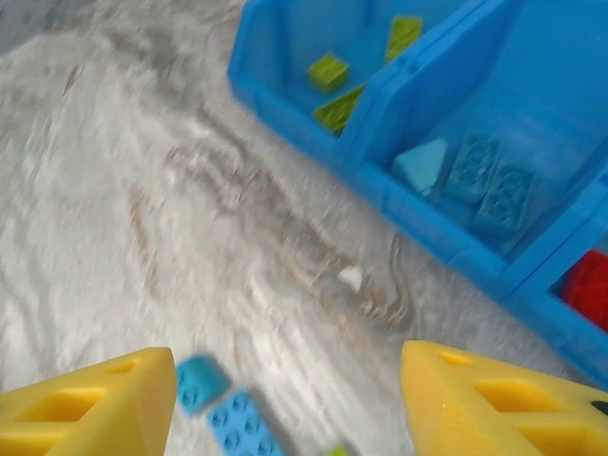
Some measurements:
I need to line up with the small blue lego at (475,164). How far sideways?
[A] right by 17.2 centimetres
[B] left by 17.2 centimetres
Answer: A
I need to line up with the light blue lego at (418,167). How far sideways?
[A] left by 11.6 centimetres
[B] right by 11.6 centimetres
Answer: B
I need to line up with the small blue brick at (202,381). How far sideways?
[A] left by 5.6 centimetres
[B] right by 5.6 centimetres
Answer: A
